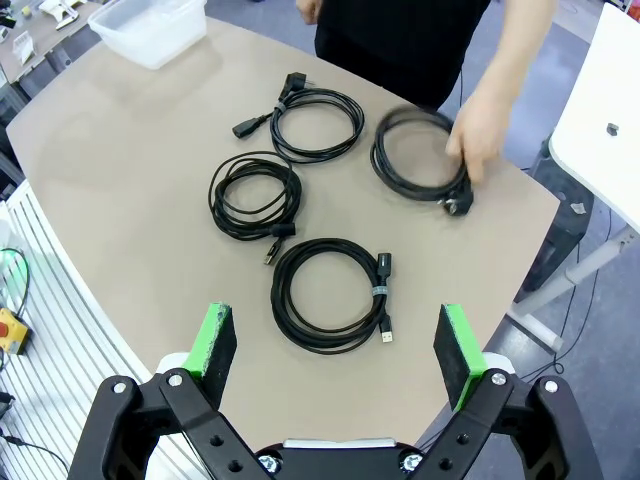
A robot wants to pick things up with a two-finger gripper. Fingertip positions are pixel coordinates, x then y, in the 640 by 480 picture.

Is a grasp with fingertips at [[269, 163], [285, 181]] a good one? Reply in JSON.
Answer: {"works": false, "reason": "finger_hits_object"}

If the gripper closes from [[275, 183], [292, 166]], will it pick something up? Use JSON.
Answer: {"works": true}

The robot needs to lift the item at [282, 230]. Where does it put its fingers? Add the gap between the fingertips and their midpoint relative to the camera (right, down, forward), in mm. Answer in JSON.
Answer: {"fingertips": [[223, 249], [249, 212]], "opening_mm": 66, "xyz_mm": [-122, -25, 508]}

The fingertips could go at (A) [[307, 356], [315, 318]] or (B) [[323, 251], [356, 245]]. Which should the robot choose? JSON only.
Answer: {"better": "A", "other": "too_narrow"}

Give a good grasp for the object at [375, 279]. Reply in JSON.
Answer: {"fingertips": [[353, 308], [399, 307]]}

